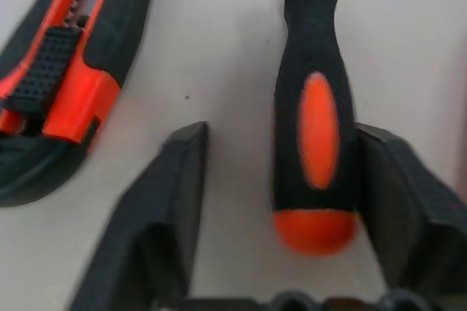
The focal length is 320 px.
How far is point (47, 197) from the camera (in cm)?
9.7
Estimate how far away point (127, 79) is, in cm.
11.2
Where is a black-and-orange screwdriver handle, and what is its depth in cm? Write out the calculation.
Position in the image: (312, 133)
Edge pixels: (274, 117), (354, 117)
Size in pixels = 354 − 274 = 80 px
Real size ≈ 2.2 cm
Distance = focal length × real size ÷ size in pixels = 320 × 2.2 ÷ 80 = 8.8 cm
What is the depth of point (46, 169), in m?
0.09
